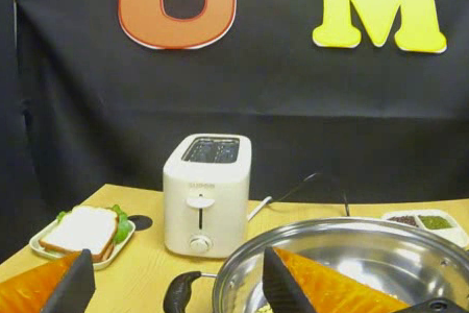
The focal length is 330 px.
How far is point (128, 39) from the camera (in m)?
0.725
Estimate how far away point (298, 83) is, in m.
0.697
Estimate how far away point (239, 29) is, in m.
0.697
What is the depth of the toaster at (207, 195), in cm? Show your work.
Actual span ≈ 11.1 cm
Opposite edges: (162, 193), (248, 198)
Span in pixels = sqrt((248 - 162)^2 + (198 - 193)^2) = 86 px
Depth = focal length * actual span / span in pixels = 330 * 11.1 / 86 = 42.6 cm
